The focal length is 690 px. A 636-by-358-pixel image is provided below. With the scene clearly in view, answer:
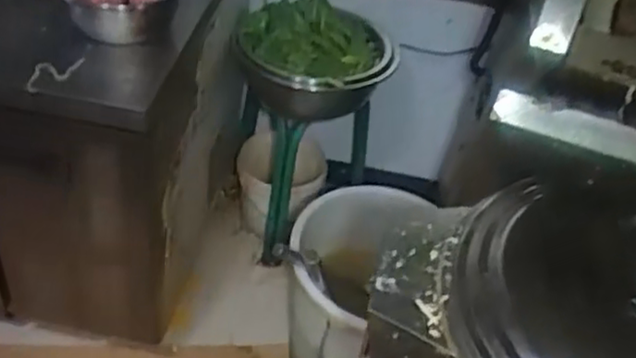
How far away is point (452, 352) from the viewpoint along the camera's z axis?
801 mm

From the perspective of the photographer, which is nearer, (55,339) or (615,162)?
(615,162)

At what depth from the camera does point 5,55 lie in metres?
1.151

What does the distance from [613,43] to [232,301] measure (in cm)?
115.0

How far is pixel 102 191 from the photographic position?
1360mm

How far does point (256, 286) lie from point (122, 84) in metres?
0.805

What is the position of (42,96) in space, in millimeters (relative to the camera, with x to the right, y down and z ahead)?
(-432, -129, 1076)

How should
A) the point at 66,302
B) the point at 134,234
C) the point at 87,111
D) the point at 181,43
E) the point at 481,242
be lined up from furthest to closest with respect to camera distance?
the point at 66,302 > the point at 134,234 > the point at 181,43 > the point at 87,111 > the point at 481,242

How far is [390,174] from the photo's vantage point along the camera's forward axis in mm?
2026

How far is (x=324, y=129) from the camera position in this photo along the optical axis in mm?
1910

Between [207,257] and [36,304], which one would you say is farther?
[207,257]

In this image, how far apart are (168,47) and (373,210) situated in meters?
0.613

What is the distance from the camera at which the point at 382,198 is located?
5.068 ft

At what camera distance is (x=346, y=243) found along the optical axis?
5.328ft

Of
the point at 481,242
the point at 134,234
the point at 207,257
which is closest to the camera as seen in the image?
the point at 481,242

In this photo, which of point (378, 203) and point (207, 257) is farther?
point (207, 257)

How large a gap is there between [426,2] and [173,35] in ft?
2.238

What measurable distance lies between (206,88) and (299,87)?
206mm

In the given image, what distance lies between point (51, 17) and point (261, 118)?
2.608 feet

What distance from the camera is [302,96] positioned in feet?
4.982

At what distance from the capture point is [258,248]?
184.6 centimetres

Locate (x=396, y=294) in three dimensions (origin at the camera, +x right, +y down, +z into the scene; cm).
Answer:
(9.6, 14.2, 86.2)

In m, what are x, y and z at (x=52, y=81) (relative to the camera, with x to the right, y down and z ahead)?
(-0.432, -0.158, 1.114)
